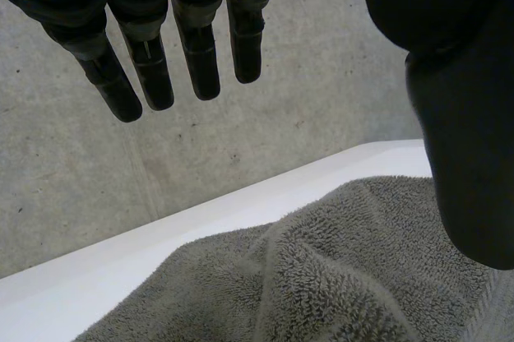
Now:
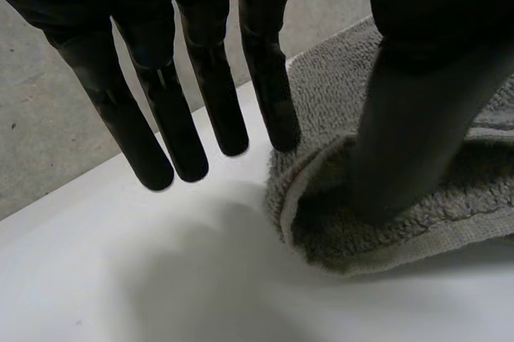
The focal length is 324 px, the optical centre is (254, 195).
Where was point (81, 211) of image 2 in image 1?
[38, 300]
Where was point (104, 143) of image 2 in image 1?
[90, 231]
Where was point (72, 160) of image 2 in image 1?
[60, 242]
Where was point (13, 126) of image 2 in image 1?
[20, 210]
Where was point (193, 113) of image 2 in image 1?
[173, 214]
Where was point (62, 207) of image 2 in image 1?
[30, 289]
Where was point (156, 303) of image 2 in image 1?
out of view
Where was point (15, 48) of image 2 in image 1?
[40, 153]
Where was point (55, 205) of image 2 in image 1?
[28, 284]
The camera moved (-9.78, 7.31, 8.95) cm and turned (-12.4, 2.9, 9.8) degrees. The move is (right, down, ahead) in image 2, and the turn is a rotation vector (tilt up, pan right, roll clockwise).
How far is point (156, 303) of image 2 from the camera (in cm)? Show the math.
Same point in image 1: out of view, so can't triangulate
Estimated depth ≈ 16.1 cm
